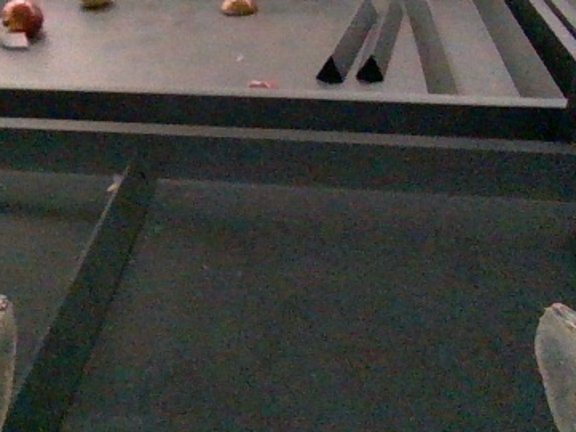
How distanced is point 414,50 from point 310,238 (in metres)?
0.61

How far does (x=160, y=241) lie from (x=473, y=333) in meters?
0.35

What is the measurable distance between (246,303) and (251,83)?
524 mm

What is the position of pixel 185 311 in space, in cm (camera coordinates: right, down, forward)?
(-10.5, 9.7, 64.8)

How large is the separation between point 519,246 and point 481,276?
7.7cm

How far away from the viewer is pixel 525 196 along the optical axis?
0.82m

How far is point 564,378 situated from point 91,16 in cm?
138.5

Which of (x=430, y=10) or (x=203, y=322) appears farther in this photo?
(x=430, y=10)

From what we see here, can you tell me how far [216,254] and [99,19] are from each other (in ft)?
2.69

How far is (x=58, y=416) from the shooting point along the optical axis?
0.53 meters

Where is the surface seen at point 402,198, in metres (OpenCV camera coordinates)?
(0.143, -0.023, 0.822)

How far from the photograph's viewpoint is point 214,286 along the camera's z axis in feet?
2.23

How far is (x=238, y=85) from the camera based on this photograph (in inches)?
42.20

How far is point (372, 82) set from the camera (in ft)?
3.59

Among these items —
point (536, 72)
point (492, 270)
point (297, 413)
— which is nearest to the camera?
point (297, 413)

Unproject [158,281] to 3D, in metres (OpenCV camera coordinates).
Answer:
(-0.140, 0.070, 0.681)

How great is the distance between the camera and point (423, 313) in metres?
0.66

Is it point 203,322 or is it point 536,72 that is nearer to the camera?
point 203,322

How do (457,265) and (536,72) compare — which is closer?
(457,265)

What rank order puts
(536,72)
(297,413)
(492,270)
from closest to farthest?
(297,413)
(492,270)
(536,72)

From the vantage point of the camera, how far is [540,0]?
120.6 centimetres

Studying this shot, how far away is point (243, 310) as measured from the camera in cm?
65.5

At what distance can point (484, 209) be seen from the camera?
809 millimetres
